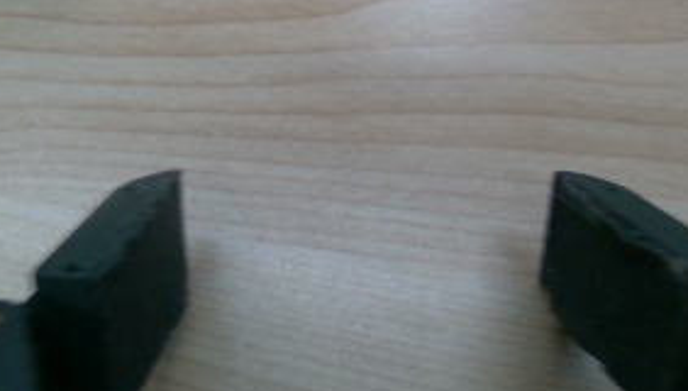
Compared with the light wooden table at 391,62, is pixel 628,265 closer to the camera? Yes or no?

yes

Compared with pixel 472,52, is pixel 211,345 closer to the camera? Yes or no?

yes

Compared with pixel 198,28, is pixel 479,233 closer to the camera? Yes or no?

yes

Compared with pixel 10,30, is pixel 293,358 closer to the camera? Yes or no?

yes

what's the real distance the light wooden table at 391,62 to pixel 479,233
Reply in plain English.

The actual distance between the light wooden table at 391,62 and pixel 479,233 is close to 4.8 cm.

